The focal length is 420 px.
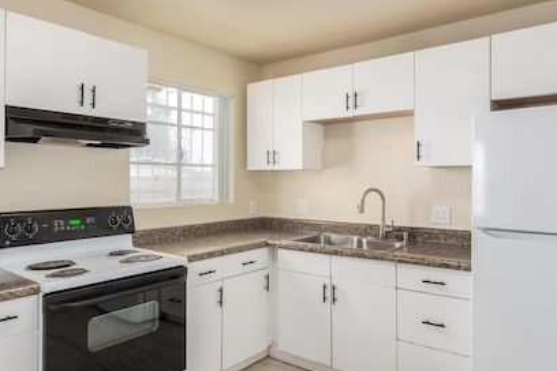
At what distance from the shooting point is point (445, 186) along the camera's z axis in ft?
9.55

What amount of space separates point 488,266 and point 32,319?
6.80ft

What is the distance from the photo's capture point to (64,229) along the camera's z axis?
250 cm

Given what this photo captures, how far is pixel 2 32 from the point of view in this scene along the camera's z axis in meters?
2.03

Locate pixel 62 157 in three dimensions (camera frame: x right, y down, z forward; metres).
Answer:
(-1.31, -0.17, 2.58)

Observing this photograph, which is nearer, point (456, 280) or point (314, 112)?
point (456, 280)

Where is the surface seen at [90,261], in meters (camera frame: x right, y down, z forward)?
(-1.04, 0.42, 2.39)

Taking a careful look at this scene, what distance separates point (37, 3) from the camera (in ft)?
7.99

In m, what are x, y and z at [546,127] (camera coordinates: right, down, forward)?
(1.19, -0.26, 1.80)

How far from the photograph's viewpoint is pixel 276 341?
3.19 metres

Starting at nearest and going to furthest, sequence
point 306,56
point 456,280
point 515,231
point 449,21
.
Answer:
1. point 515,231
2. point 456,280
3. point 449,21
4. point 306,56

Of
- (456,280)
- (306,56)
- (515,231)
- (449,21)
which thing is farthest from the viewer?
(306,56)

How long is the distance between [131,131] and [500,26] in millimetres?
2437

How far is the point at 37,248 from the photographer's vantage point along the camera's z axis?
7.84 feet

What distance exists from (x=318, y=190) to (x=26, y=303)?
7.53 ft

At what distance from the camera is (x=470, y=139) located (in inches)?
97.9

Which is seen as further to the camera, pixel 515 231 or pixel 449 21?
pixel 449 21

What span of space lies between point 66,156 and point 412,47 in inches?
97.8

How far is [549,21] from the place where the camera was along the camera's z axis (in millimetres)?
2458

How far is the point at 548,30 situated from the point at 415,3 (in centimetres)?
76

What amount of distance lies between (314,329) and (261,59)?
236 centimetres

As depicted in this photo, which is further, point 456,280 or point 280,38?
point 280,38

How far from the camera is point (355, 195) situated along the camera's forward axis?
338 cm
